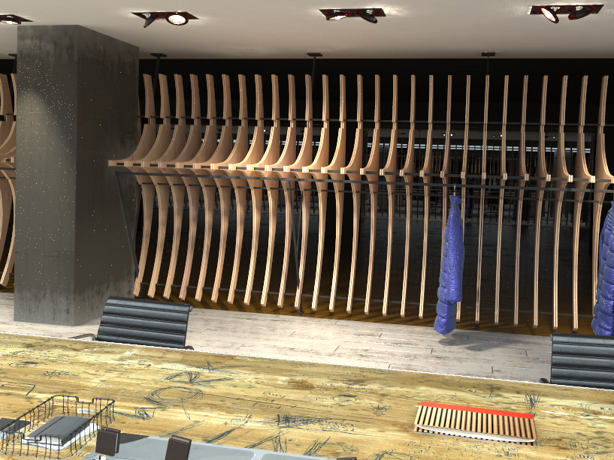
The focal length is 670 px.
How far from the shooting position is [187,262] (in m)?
7.36

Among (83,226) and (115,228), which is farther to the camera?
(115,228)

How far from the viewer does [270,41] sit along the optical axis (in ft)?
21.4

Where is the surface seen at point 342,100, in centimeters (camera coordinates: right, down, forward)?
(37, -135, 683)

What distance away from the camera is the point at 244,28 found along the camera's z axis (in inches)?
234

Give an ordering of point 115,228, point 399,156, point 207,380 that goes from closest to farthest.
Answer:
point 207,380, point 115,228, point 399,156

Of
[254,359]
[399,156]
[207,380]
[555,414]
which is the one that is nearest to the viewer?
[555,414]

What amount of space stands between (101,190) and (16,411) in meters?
4.68

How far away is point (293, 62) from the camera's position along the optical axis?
859 cm

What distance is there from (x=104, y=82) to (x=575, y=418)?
5611mm

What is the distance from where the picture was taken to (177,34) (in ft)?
20.9

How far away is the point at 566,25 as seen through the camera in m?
5.26

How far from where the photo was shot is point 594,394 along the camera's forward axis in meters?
2.44

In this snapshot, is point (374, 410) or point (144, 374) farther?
point (144, 374)

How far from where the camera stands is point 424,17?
5.21 meters

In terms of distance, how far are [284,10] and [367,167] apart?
1.77 m

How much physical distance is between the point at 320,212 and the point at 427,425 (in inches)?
197

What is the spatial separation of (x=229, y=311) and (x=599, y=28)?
14.7 feet

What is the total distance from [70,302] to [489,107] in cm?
902

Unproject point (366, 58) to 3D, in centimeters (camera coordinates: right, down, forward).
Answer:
(73, -210, 807)

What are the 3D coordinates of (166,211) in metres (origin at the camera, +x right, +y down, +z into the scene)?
(-1.58, -0.21, 7.57)

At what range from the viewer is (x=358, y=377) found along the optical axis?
2.59m

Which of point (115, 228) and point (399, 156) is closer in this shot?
point (115, 228)
